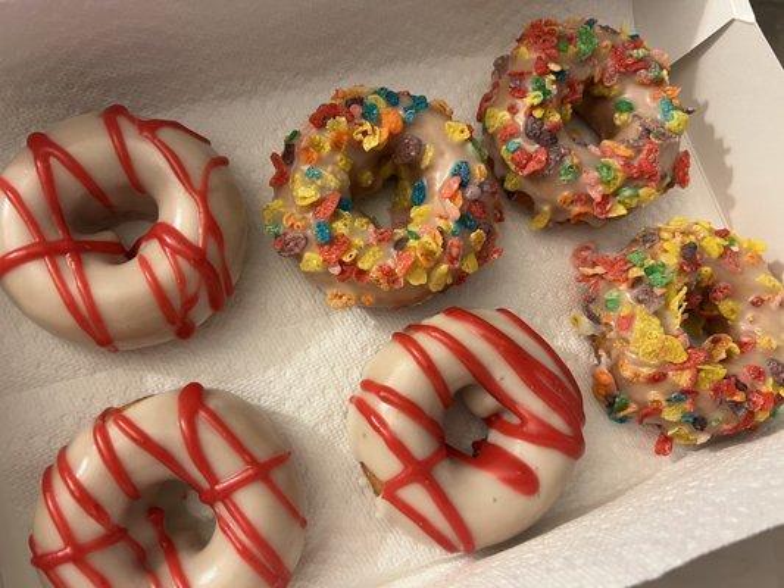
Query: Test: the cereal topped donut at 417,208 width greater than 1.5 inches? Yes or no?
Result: yes
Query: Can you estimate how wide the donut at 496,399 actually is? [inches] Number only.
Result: 3
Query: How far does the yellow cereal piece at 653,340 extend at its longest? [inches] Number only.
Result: 1
